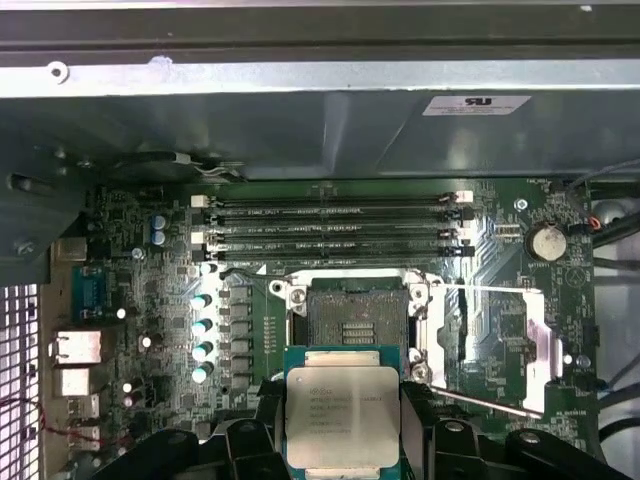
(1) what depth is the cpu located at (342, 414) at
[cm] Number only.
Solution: 14.9
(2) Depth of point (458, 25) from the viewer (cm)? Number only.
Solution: 8.6
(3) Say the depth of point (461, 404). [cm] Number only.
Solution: 23.4
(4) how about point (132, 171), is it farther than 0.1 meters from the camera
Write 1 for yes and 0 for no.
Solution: 1
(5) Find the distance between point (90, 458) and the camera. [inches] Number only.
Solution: 8.7
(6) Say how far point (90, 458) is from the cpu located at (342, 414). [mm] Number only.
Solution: 165
